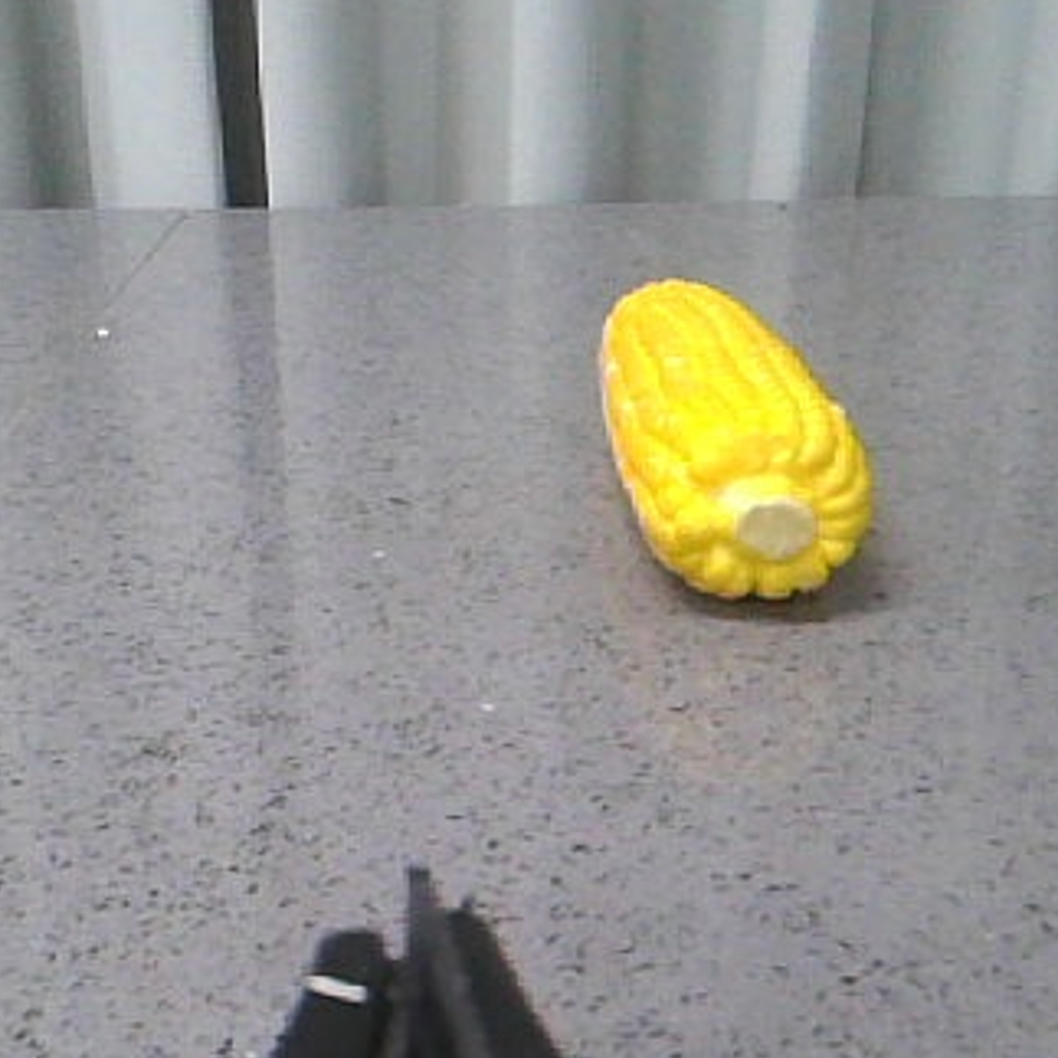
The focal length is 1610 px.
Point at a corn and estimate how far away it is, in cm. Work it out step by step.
Location: (735, 440)
Opposite edges: (624, 484), (830, 393)
Size in the image = √((830 - 624)² + (484 - 393)²) = 225 px
Real size ≈ 5.0 cm
Depth = focal length · real size / size in the image = 1610 · 5.0 / 225 = 35.8 cm
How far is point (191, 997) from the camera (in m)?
0.249
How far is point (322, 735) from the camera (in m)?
0.319
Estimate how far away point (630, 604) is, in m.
0.367
